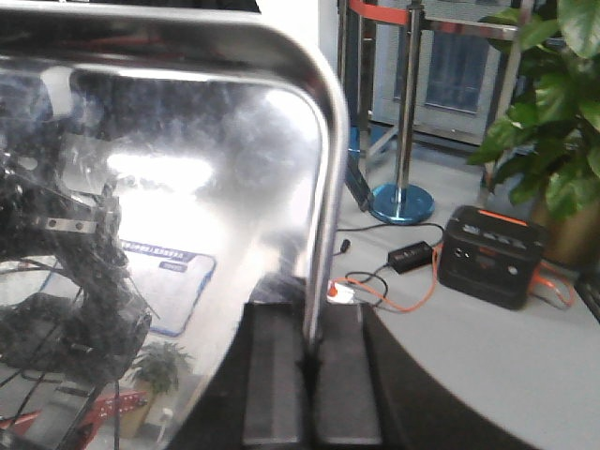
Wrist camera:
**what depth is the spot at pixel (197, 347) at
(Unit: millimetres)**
approximately 170 millimetres

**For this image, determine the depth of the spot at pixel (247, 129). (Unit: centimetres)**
approximately 17.3 centimetres

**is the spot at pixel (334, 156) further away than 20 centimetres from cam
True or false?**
false

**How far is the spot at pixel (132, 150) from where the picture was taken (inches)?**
approximately 7.3 inches

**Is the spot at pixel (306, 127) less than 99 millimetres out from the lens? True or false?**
false

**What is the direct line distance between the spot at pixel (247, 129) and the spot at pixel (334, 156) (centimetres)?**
approximately 3.9 centimetres

